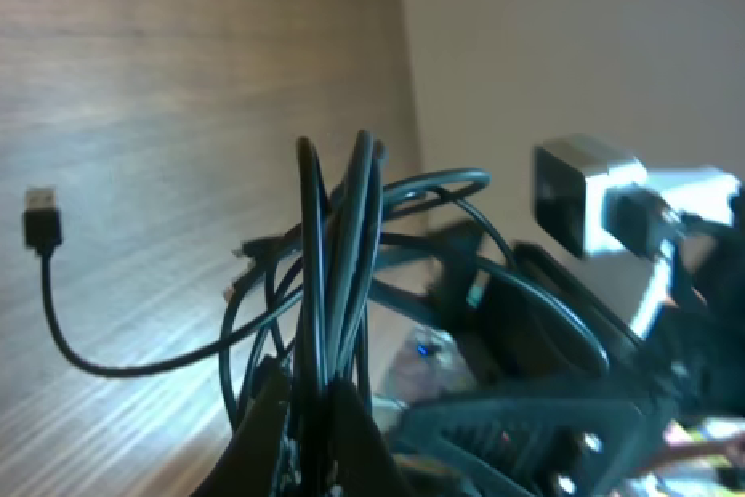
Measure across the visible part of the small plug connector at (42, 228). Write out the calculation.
Actual size ≈ 3.7 cm
Endpoints: (42, 188), (42, 257)
Size in pixels = 257 - 188 = 69 px
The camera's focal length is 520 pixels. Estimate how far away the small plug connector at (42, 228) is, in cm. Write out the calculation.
Distance = focal length × actual size / size in pixels = 520 × 3.7 / 69 = 27.9 cm
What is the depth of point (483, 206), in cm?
84.4
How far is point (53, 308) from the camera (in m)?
0.283
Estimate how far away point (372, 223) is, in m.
0.104
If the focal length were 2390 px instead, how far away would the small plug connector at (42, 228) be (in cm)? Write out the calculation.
Distance = focal length × actual size / size in pixels = 2390 × 3.7 / 69 = 128.2 cm
